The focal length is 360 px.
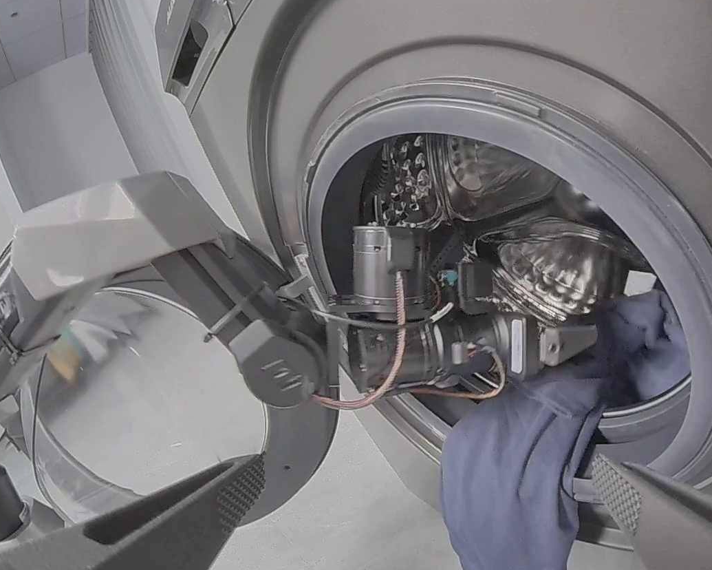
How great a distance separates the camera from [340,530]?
0.631m

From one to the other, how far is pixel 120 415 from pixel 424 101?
0.489m

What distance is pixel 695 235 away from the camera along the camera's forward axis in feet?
0.278

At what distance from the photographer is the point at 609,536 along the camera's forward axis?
0.700 feet

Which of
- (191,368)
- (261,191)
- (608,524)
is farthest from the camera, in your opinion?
(191,368)

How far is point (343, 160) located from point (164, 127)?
2.366 m

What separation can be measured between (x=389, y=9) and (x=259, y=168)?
7.96 inches

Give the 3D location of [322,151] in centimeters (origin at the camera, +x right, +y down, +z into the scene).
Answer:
(-2.3, -8.5, 22.3)

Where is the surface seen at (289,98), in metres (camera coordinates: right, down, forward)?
(-0.048, -0.124, 0.224)

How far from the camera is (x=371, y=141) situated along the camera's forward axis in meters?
0.183

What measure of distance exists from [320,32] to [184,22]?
0.157 meters

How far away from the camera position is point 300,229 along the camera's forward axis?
1.089ft

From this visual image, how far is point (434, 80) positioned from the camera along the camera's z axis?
13.5cm

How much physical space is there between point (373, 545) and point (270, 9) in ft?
2.461

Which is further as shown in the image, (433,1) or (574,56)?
(433,1)

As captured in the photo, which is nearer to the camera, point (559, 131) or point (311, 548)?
point (559, 131)

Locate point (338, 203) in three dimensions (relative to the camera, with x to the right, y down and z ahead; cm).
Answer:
(-1.4, -6.2, 27.1)

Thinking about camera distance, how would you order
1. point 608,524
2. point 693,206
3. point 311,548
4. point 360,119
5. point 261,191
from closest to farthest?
point 693,206 → point 360,119 → point 608,524 → point 261,191 → point 311,548

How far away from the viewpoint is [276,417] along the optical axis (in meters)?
0.395

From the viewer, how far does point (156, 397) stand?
397 mm

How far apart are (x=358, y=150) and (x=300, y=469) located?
393mm

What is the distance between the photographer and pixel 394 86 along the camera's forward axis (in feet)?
0.511
